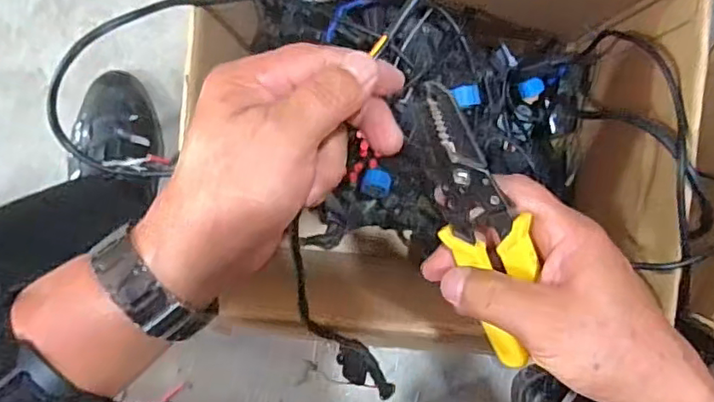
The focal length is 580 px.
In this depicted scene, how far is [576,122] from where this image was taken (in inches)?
27.05

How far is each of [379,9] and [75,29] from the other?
0.392m

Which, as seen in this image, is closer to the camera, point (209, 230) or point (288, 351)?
point (209, 230)

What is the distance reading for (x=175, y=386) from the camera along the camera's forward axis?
2.518 feet

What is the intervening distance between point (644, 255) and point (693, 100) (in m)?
0.142

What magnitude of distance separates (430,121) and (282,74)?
77 millimetres

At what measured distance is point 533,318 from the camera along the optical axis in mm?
267

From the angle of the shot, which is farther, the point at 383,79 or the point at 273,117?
the point at 383,79

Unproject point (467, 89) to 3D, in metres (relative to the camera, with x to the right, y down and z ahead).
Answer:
(0.112, -0.112, 0.570)

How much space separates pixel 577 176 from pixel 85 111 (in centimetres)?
58.5

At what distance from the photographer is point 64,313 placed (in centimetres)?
24.8

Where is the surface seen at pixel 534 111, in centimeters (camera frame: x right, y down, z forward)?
(21.8, -10.8, 68.7)

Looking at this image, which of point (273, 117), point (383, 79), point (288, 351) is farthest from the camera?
point (288, 351)

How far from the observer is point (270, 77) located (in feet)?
0.878

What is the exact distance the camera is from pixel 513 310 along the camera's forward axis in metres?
0.272

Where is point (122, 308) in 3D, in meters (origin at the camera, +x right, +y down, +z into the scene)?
(-0.093, 0.043, 0.249)

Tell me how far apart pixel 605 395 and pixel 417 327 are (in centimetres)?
21.1

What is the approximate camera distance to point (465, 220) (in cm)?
30.9

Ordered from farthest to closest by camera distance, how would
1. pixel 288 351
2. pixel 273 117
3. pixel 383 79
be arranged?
pixel 288 351 > pixel 383 79 > pixel 273 117

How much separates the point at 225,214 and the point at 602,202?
47.6 cm

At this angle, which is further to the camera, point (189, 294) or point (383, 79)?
point (383, 79)

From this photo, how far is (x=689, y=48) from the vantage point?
0.451m

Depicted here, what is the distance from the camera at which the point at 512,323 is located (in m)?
0.272
